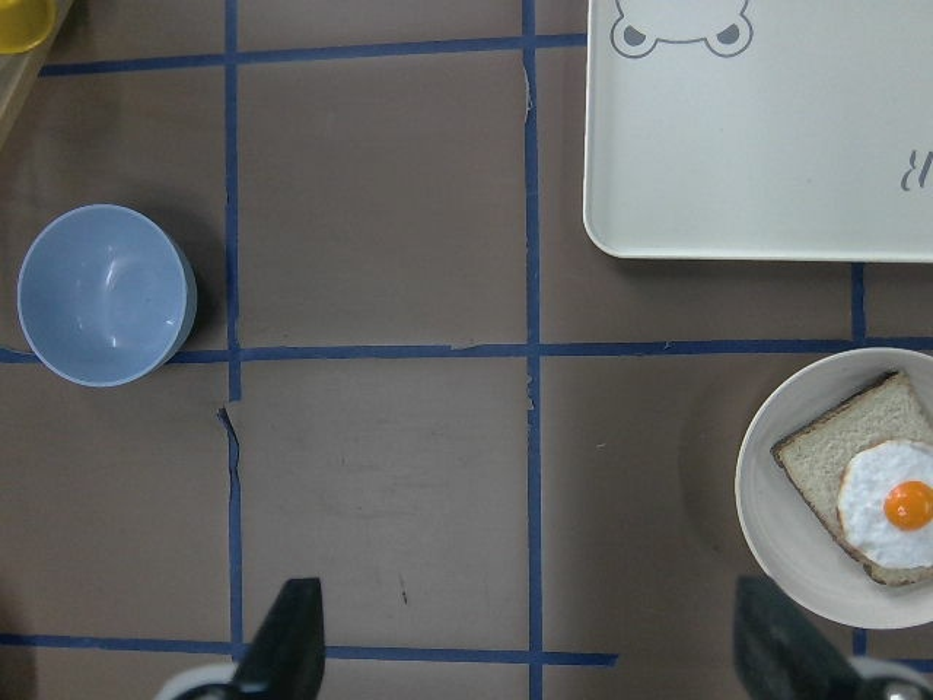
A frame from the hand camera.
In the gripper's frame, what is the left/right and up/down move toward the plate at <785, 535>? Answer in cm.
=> Move 21.9cm to the right and 11.7cm down.
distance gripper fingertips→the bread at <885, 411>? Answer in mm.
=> 429mm in a straight line.
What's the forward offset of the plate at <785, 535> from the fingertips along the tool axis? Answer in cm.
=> Close to 33.3cm.
